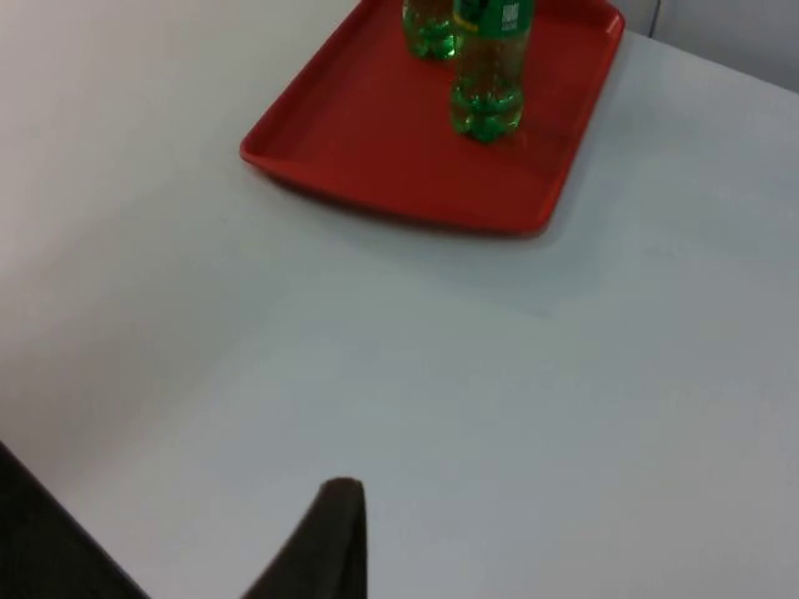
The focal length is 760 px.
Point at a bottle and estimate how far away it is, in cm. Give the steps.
Pixel: (492, 28)
Edge pixels: (456, 69), (522, 71)
Apparent span = √((522 - 456)² + (71 - 69)²) = 66 px
Physical span ≈ 5.2 cm
Distance = focal length × physical span / apparent span = 760 × 5.2 / 66 = 59.9 cm
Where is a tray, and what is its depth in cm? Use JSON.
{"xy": [358, 134], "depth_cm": 65.2}
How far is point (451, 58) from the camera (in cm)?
72.6
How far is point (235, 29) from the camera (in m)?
0.764
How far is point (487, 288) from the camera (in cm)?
53.7
